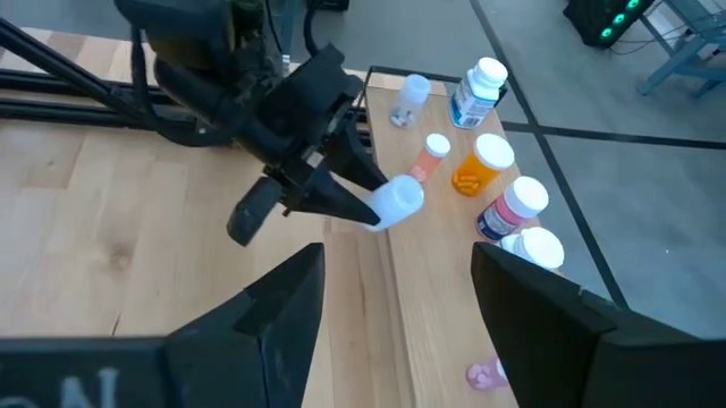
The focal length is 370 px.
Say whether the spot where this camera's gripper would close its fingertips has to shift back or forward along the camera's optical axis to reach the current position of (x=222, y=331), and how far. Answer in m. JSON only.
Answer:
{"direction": "back", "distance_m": 0.050}

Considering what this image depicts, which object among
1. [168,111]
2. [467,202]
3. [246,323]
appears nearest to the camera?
[246,323]

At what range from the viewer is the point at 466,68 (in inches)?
85.66

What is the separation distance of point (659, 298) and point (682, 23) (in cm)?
236.0

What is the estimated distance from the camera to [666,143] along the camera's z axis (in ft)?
7.574

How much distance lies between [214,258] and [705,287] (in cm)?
218.5

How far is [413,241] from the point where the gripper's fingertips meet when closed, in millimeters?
277

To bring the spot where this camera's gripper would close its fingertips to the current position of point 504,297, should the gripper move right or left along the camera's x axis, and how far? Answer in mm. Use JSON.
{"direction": "right", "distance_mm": 22}

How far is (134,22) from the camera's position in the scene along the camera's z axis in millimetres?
201

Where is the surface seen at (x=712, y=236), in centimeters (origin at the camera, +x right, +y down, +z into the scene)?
(184.2, 18.7, 190.2)

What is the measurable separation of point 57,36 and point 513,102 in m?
2.101

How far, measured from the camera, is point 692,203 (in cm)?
202.4

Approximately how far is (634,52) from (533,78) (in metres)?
1.339

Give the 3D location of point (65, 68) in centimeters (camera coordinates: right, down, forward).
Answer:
(-37.1, -16.5, 44.9)

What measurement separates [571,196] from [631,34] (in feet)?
7.076

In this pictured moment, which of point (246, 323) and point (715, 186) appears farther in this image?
point (715, 186)

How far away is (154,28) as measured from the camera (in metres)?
0.204

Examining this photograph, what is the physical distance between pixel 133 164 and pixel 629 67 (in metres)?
3.419

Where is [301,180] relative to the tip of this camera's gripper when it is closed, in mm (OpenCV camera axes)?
(-56, -34, 162)

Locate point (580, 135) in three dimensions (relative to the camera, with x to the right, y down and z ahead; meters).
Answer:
(1.271, -0.384, 2.120)

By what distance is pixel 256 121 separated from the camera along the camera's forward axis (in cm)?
27.6

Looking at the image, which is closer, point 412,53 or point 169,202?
point 169,202

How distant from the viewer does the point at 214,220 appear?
1.631ft

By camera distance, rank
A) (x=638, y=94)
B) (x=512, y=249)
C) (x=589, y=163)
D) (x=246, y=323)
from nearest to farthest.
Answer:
(x=246, y=323)
(x=512, y=249)
(x=589, y=163)
(x=638, y=94)

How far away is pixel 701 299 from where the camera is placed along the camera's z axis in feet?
5.368

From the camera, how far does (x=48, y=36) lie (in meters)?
0.590

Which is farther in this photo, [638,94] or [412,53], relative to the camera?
[638,94]
